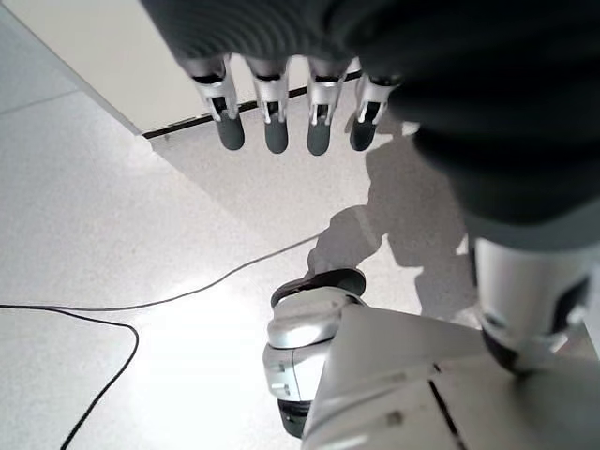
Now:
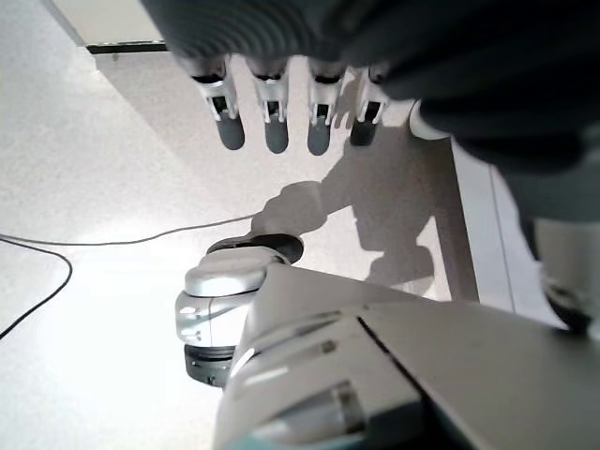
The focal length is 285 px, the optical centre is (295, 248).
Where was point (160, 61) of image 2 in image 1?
[204, 131]
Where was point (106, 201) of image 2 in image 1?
[175, 265]
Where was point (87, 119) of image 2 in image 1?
[151, 196]
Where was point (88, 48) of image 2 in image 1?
[144, 135]
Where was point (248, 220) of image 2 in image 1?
[304, 259]
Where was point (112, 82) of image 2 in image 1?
[167, 160]
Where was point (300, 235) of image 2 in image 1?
[357, 267]
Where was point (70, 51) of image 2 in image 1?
[130, 140]
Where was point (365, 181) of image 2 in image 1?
[415, 199]
